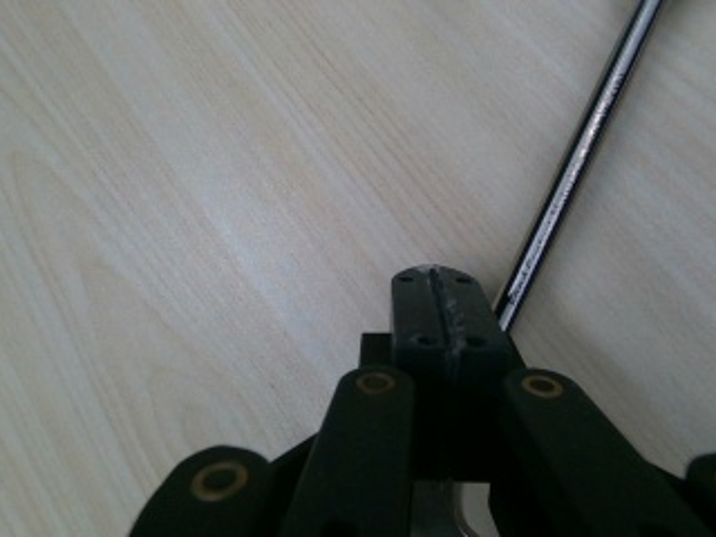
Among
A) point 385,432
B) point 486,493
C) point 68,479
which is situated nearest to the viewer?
point 385,432

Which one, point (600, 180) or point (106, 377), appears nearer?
point (600, 180)

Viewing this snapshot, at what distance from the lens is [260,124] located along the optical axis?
13.2 cm

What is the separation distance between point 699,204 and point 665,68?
3.3 cm

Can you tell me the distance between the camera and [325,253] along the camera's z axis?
0.124 m

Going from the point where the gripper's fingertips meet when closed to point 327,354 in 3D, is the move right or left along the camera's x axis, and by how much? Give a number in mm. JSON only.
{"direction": "left", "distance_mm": 22}

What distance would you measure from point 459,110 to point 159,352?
100 mm

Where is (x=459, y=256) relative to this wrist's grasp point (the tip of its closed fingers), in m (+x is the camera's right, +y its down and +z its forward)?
(0.010, -0.009, 0.004)

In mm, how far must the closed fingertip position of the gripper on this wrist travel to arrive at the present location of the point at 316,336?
29

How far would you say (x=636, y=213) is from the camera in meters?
0.107

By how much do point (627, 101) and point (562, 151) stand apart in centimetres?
1.9

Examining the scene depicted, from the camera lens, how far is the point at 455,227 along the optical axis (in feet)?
0.382

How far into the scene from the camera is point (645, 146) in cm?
10.8

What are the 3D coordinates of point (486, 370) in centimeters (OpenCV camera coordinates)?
(1.9, 1.5, 7.2)

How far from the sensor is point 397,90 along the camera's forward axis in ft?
0.405

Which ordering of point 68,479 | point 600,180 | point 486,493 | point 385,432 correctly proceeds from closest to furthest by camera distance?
point 385,432
point 486,493
point 600,180
point 68,479

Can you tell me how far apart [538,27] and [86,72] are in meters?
0.129

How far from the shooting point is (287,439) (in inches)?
4.79

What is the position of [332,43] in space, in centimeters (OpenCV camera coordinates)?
(-0.7, -6.0, 12.9)

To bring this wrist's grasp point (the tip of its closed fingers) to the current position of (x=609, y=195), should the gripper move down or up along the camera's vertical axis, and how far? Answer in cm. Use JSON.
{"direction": "up", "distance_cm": 2.3}

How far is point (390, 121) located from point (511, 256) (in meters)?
0.045

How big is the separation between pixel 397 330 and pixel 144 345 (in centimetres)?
8.5

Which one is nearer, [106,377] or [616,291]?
[616,291]

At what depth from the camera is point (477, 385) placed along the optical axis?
72mm

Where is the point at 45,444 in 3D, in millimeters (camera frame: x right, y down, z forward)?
(-86, 49, 138)

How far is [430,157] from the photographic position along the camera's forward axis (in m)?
0.120

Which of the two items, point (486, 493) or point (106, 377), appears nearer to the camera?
point (486, 493)
